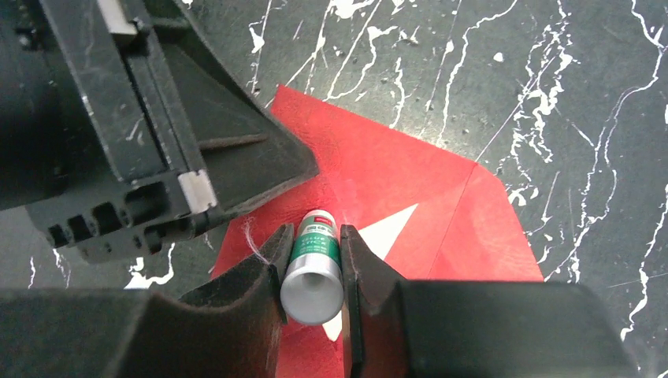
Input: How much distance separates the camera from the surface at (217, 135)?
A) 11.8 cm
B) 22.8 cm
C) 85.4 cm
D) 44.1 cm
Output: A)
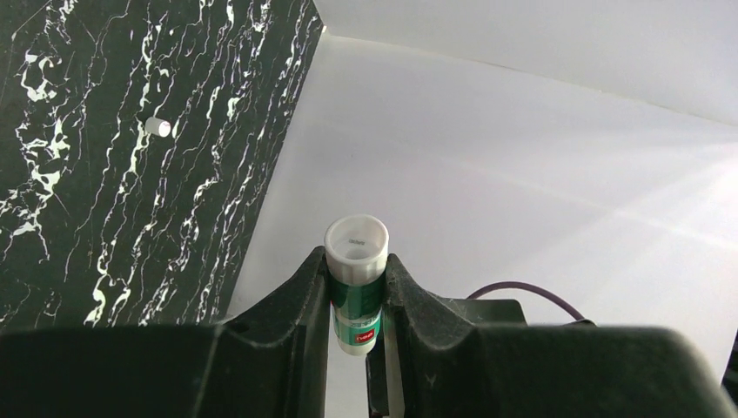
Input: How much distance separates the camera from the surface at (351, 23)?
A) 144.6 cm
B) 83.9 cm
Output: B)
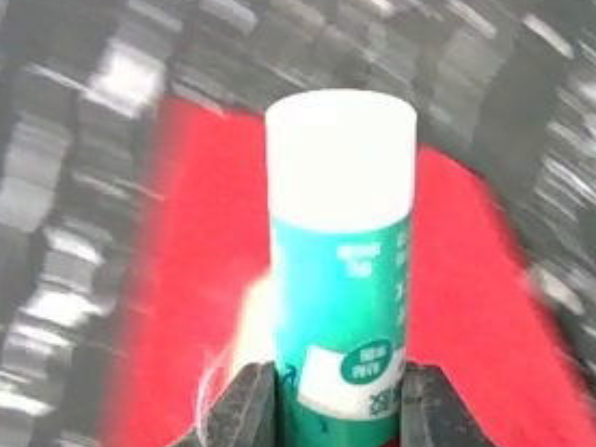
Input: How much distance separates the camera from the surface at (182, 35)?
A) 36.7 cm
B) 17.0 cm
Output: A)
